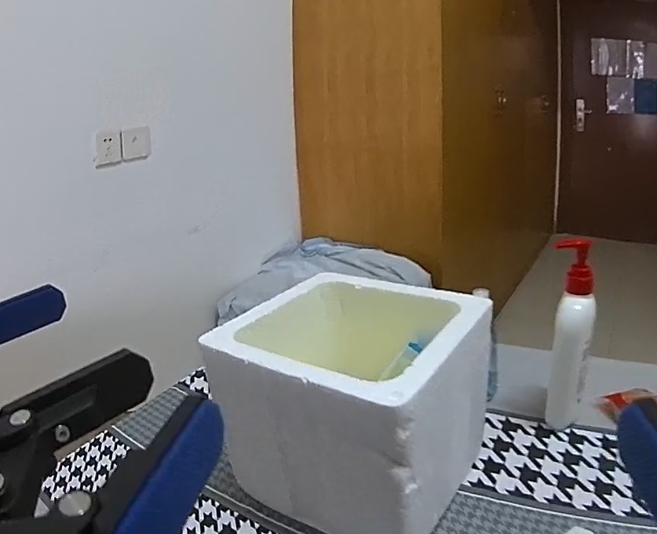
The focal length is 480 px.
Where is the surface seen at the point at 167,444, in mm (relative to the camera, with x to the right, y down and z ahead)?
(-35, 37, 93)

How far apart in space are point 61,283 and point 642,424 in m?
1.269

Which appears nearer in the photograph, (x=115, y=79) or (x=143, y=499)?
(x=143, y=499)

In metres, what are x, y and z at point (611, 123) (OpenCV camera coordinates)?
(2.154, -1.135, 3.154)

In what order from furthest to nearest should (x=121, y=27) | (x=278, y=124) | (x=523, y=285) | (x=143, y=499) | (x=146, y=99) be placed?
1. (x=523, y=285)
2. (x=278, y=124)
3. (x=146, y=99)
4. (x=121, y=27)
5. (x=143, y=499)

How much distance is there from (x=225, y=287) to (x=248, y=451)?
1.260 meters

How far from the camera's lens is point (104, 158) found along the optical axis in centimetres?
115.4

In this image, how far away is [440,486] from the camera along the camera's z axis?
0.340 m

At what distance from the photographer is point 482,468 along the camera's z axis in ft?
1.342

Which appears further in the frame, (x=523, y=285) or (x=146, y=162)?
(x=523, y=285)

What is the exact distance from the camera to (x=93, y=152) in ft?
3.695

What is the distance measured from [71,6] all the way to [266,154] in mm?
877

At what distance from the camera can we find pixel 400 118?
1.521m

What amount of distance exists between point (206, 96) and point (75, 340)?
808 millimetres

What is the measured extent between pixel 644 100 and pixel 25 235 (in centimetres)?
386.2

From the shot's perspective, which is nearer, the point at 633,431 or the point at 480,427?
the point at 633,431

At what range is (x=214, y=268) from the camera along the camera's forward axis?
1.546 metres

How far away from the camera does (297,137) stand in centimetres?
178.2

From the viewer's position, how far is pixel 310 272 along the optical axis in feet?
5.402

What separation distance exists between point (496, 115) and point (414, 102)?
2.226 feet

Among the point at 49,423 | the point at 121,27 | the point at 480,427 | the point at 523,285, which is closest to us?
the point at 49,423

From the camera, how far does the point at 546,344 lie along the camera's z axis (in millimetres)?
2024

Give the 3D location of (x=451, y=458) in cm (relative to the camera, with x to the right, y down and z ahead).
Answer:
(9.3, 15.2, 35.0)
